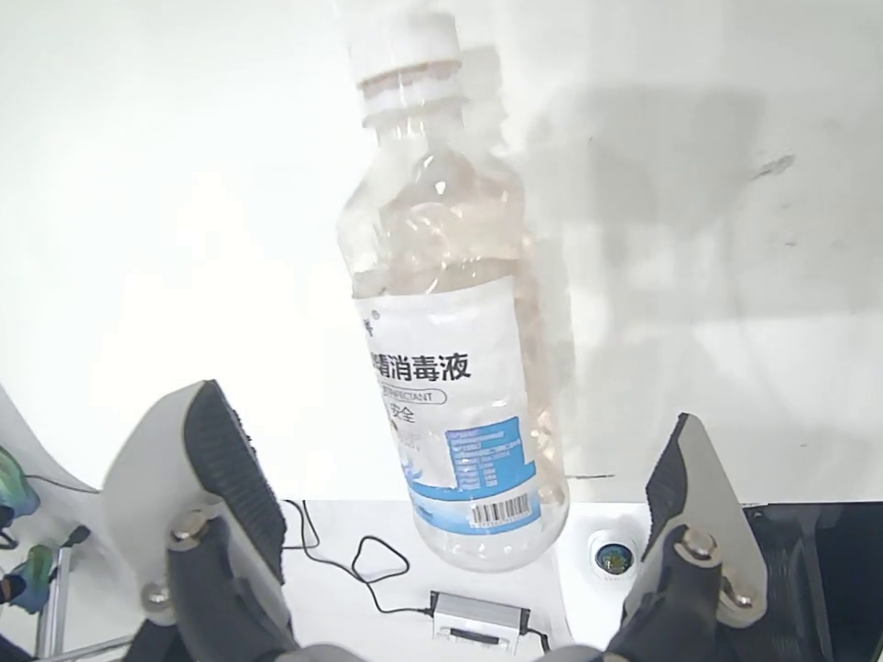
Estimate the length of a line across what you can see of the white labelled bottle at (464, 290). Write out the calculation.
True span ≈ 5.5 cm
Edge pixels: (358, 307), (535, 280)
Span in pixels = √((535 - 358)² + (307 - 280)²) = 179 px
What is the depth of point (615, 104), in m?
0.141
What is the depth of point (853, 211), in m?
0.140
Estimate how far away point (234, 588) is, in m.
0.070
